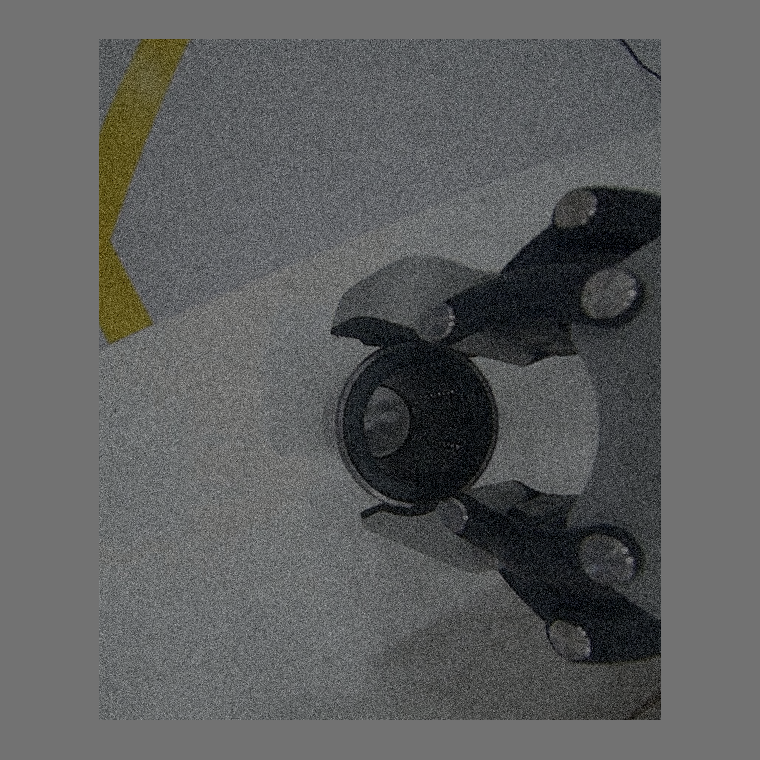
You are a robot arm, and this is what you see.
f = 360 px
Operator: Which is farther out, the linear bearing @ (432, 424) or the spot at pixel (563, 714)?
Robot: the spot at pixel (563, 714)
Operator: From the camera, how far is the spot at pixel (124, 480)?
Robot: around 15.0 cm
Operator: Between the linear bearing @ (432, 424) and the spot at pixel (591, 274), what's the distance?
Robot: around 7.0 cm
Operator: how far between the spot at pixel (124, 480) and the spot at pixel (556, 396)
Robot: around 22.6 cm
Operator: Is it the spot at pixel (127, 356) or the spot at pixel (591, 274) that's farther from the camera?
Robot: the spot at pixel (127, 356)
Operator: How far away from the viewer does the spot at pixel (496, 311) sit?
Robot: around 7.8 cm
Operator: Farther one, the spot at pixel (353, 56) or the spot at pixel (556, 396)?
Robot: the spot at pixel (353, 56)
